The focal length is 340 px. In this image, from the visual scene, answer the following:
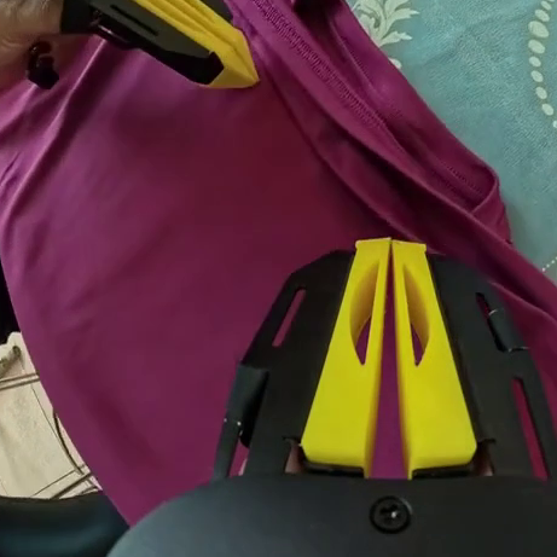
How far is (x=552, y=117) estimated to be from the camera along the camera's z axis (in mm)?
185

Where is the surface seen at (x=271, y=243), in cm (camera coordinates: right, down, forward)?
(-0.5, -2.2, 22.2)

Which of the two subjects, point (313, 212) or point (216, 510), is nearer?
point (216, 510)

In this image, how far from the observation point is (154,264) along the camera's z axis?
24.1 centimetres

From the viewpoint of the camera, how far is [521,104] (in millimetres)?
192

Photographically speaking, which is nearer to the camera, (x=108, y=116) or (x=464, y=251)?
(x=464, y=251)

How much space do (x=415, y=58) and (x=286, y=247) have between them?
0.586ft

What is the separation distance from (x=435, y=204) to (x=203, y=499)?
190mm

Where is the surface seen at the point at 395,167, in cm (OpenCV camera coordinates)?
(7.0, -6.9, 19.2)

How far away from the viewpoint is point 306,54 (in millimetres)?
214

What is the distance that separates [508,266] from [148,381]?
10.01 inches

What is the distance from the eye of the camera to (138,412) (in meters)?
0.238

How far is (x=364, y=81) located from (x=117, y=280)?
22.5 cm

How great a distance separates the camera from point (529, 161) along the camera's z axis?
0.624 feet

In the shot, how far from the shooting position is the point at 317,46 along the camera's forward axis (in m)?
0.210

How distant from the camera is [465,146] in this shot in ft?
0.667

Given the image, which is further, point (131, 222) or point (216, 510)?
point (131, 222)

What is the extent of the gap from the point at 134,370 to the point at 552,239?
12.50 inches

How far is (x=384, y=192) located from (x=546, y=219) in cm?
12.5

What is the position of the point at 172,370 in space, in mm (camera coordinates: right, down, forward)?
(-76, 63, 235)

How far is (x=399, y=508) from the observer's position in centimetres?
4.6
